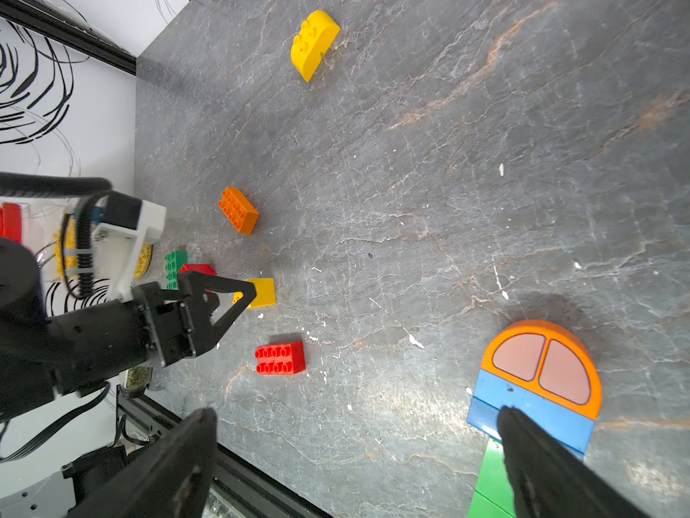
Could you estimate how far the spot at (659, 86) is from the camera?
About 16.5 centimeters
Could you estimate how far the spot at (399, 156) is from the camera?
About 27.1 centimeters
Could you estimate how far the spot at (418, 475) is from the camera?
About 25.3 centimeters
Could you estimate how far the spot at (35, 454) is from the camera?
About 60.7 centimeters
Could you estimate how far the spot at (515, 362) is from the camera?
About 18.2 centimeters
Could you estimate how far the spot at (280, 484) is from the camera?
About 36.8 centimeters
